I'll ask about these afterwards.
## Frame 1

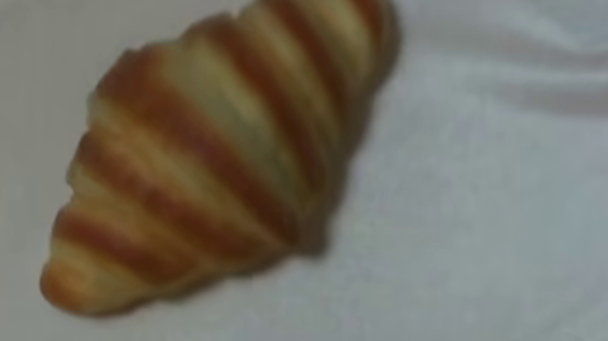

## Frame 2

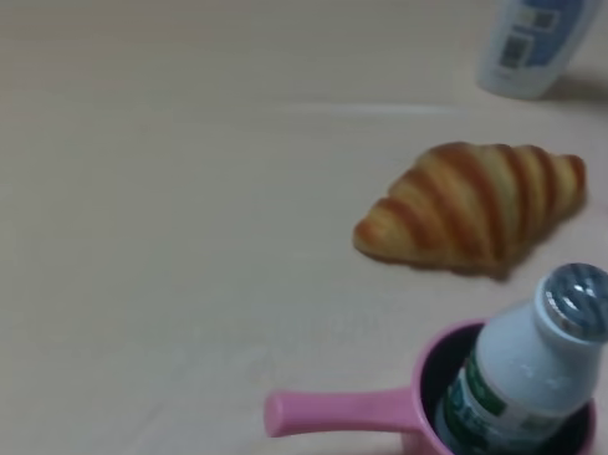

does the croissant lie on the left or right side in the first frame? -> left
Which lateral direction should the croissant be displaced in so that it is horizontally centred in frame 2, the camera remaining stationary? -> left
